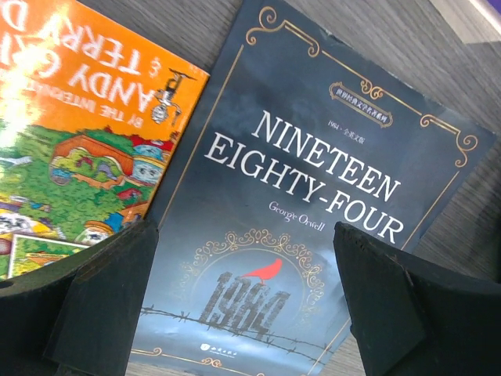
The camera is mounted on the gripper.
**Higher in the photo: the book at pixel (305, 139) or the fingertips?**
The book at pixel (305, 139)

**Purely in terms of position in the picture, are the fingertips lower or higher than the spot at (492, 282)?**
Higher

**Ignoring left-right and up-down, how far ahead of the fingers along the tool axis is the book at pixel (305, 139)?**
36 millimetres

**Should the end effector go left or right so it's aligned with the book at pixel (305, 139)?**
Right

